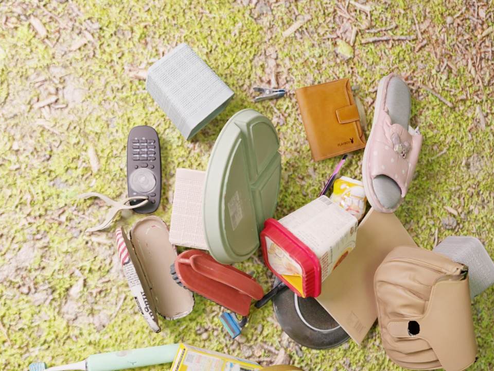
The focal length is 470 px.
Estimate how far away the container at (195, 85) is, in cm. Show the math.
Edge pixels: (161, 57), (211, 120)
Actual span across the view: about 12.4 cm
Apparent span = sqrt((211 - 161)^2 + (120 - 57)^2) = 80 px
Distance from the camera = focal length * actual span / apparent span = 470 * 12.4 / 80 = 72.8 cm
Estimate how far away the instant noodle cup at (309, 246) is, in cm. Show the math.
Edge pixels: (337, 203), (280, 280)
Actual span across the view: about 14.7 cm
Apparent span = sqrt((337 - 280)^2 + (280 - 203)^2) = 96 px
Distance from the camera = focal length * actual span / apparent span = 470 * 14.7 / 96 = 72.0 cm
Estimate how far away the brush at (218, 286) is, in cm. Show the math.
Edge pixels: (177, 256), (261, 298)
Actual span across the view: about 13.9 cm
Apparent span = sqrt((261 - 177)^2 + (298 - 256)^2) = 94 px
Distance from the camera = focal length * actual span / apparent span = 470 * 13.9 / 94 = 69.5 cm
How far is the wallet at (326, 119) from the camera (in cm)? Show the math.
Edge pixels: (324, 83), (343, 154)
Actual span across the view: about 13.0 cm
Apparent span = sqrt((343 - 324)^2 + (154 - 83)^2) = 73 px
Distance from the camera = focal length * actual span / apparent span = 470 * 13.0 / 73 = 83.7 cm
